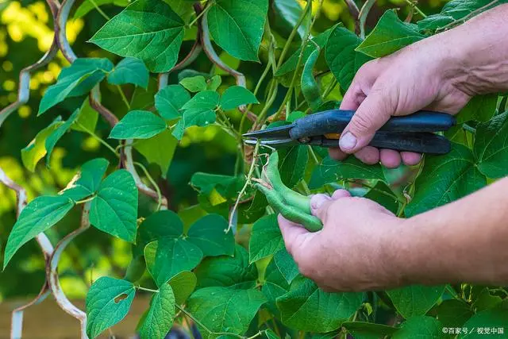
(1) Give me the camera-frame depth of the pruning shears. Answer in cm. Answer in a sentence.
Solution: The pruning shears sit 98.3 cm from the camera.
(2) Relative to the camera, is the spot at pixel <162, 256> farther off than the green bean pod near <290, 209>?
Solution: yes
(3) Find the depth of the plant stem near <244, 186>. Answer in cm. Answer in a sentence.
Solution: The z-distance from the camera to the plant stem near <244, 186> is 99.6 cm.
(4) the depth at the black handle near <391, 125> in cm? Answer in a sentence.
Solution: In camera coordinates, the black handle near <391, 125> has a depth of 97.1 cm.
